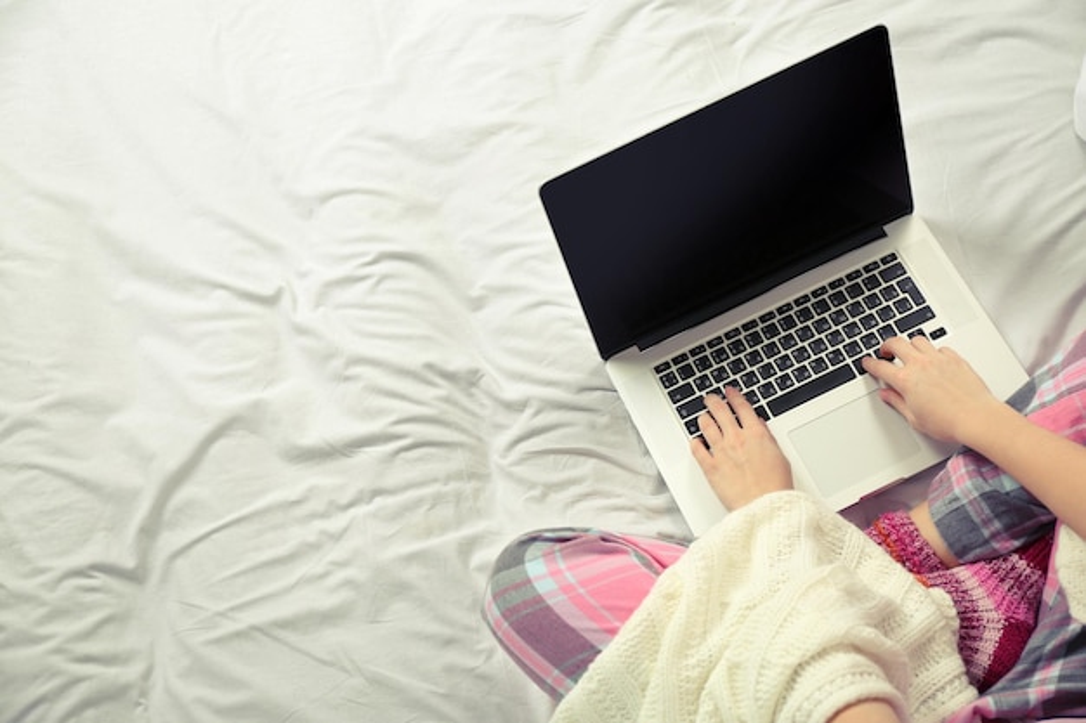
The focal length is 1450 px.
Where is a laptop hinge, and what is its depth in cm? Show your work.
Pixel: (758, 288)
Opposite edges: (637, 345), (883, 229)
Span in the image = √((883 - 637)² + (345 - 229)²) = 272 px
True span ≈ 26.4 cm
Depth = focal length · true span / span in the image = 1450 · 26.4 / 272 = 140.7 cm
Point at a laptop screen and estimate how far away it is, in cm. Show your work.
Pixel: (734, 196)
Opposite edges: (575, 286), (897, 106)
Span in the image = √((897 - 575)² + (286 - 106)²) = 369 px
True span ≈ 34.2 cm
Depth = focal length · true span / span in the image = 1450 · 34.2 / 369 = 134.4 cm
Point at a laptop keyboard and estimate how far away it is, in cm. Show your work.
Pixel: (802, 344)
Opposite edges: (670, 396), (920, 292)
Span in the image = √((920 - 670)² + (396 - 292)²) = 271 px
True span ≈ 26.2 cm
Depth = focal length · true span / span in the image = 1450 · 26.2 / 271 = 140.2 cm
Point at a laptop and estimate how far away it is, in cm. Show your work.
Pixel: (769, 276)
Opposite edges: (713, 103), (849, 505)
Span in the image = √((849 - 713)² + (505 - 103)²) = 424 px
True span ≈ 40.5 cm
Depth = focal length · true span / span in the image = 1450 · 40.5 / 424 = 138.5 cm
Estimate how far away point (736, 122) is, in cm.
130.2
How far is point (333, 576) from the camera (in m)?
1.455
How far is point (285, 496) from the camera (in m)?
1.484
